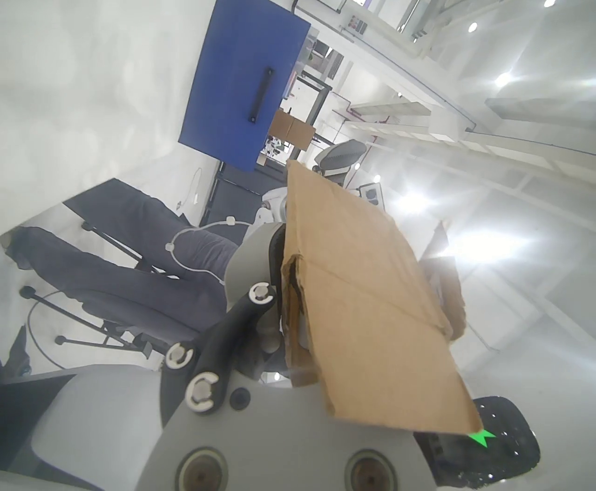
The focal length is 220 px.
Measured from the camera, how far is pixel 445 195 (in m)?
5.219

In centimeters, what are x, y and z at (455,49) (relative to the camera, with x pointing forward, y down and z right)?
(476.4, -460.4, 388.3)

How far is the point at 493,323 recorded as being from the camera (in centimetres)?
374.9

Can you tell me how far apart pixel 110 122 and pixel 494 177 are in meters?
6.729

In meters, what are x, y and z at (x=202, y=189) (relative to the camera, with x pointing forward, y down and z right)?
(4.379, -1.103, -1.714)

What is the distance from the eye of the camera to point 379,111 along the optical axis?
6.627 m

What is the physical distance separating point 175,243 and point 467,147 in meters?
6.954

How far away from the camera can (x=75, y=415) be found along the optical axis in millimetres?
301

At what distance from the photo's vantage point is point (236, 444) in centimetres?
5.7

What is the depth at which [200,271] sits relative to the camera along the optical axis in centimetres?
82.7

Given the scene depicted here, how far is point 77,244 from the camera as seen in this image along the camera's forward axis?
1.290 m

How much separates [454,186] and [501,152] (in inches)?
44.03

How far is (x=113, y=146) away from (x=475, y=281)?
18.687ft

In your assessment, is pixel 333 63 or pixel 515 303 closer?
pixel 515 303

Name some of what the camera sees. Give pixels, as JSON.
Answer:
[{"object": "broad carton panel", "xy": [358, 307]}]

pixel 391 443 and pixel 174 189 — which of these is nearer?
pixel 391 443

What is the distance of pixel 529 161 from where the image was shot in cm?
418.7

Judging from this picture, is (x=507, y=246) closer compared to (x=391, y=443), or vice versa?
(x=391, y=443)
